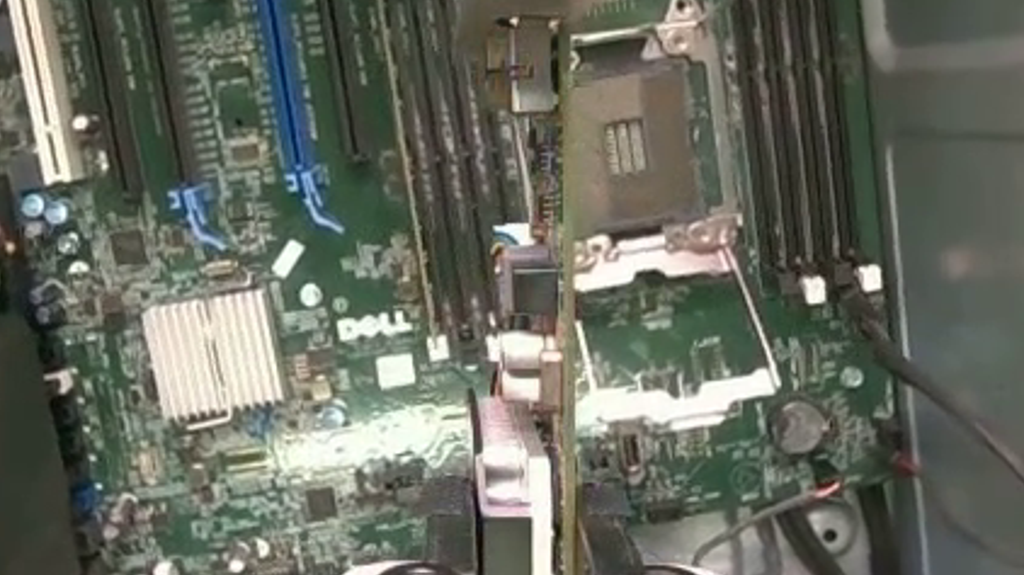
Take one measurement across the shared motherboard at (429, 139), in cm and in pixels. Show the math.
Actual size ~ 30.6 cm
Edge pixels: (16, 213), (859, 63)
Size in pixels = sqrt((859 - 16)**2 + (213 - 63)**2) = 856 px
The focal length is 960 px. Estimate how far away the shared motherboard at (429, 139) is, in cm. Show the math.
Depth = focal length * actual size / size in pixels = 960 * 30.6 / 856 = 34.3 cm
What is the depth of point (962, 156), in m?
0.298
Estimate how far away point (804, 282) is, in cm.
33.9
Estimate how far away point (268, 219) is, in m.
0.344
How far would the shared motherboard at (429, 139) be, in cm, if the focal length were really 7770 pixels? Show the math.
Depth = focal length * actual size / size in pixels = 7770 * 30.6 / 856 = 277.8 cm
